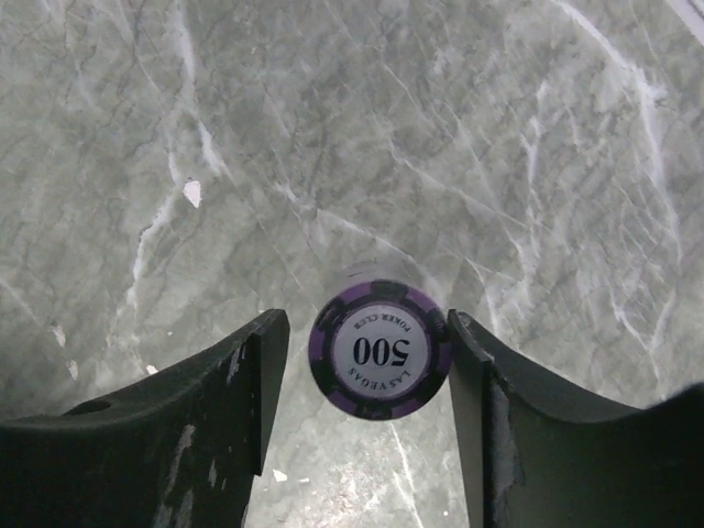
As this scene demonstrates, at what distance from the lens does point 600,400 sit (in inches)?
2.94

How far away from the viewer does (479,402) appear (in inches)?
3.78

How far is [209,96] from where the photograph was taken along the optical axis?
191mm

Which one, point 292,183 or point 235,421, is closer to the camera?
point 235,421

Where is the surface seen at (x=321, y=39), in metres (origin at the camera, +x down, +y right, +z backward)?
(-0.089, -0.012, -0.190)

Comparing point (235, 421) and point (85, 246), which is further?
point (85, 246)

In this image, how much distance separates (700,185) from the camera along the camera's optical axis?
0.646 feet

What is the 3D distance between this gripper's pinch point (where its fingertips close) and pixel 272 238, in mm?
66

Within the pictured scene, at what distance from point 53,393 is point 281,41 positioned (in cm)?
16.8

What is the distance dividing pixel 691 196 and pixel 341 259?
155mm

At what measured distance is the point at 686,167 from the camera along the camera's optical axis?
7.73 inches

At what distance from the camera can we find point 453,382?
0.132 m

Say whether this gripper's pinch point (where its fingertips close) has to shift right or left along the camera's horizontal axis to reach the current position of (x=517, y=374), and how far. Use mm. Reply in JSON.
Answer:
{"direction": "right", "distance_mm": 27}

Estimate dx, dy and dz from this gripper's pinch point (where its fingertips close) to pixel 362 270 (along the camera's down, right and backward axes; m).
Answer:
(-0.016, 0.000, -0.048)

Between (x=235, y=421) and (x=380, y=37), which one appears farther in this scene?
(x=380, y=37)

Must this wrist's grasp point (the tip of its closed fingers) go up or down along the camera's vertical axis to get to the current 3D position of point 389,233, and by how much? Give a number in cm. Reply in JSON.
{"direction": "up", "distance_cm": 3.0}

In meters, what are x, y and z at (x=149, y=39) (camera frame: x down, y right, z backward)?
(-0.087, -0.078, -0.189)

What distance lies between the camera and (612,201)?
0.197 m

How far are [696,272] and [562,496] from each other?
0.637ft

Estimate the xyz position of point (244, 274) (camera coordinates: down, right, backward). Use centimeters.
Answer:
(0.4, -4.3, -19.7)

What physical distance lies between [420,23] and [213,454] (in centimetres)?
17.4

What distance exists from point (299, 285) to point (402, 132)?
0.246 feet

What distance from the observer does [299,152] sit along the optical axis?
0.193 meters

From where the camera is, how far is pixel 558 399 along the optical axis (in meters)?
0.075

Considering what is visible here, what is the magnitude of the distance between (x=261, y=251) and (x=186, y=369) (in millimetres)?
101
